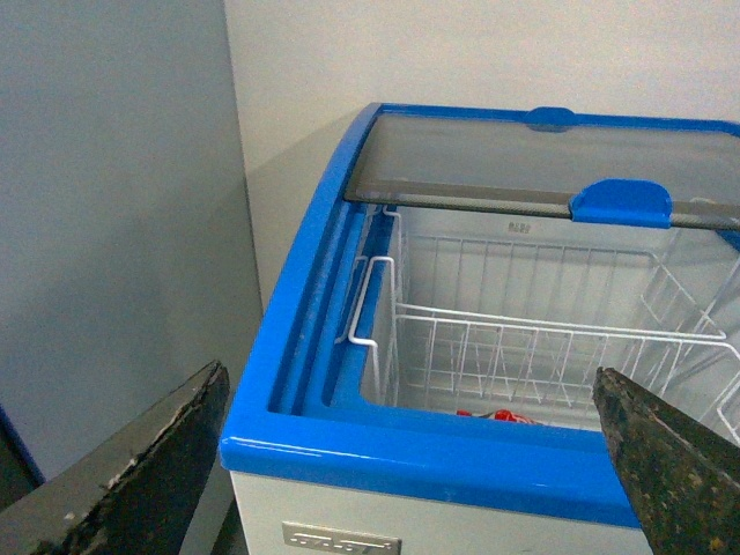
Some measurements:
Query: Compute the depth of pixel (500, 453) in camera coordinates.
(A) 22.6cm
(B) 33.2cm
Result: A
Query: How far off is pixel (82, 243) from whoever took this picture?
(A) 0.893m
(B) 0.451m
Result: B
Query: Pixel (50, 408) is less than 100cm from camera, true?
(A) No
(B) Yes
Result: B
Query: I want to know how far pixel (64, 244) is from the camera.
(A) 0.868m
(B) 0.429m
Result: B
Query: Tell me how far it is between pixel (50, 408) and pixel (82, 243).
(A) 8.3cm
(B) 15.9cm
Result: B
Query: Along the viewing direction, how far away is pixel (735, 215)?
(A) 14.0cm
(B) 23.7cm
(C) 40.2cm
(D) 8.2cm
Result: C
